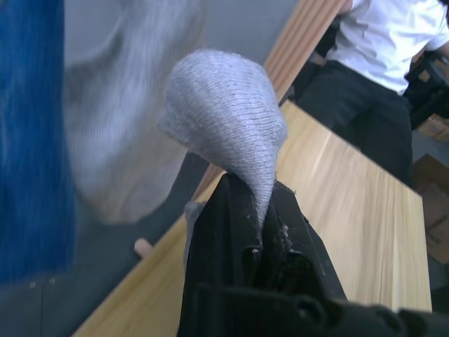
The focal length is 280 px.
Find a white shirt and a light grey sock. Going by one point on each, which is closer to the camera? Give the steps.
White shirt: at (379, 42), depth ≈ 95.7 cm
Light grey sock: at (225, 120), depth ≈ 7.2 cm
Compare the depths: 7.2 < 95.7
Answer: light grey sock
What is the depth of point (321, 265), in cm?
6.1
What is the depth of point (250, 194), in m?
0.07
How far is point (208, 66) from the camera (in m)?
0.08
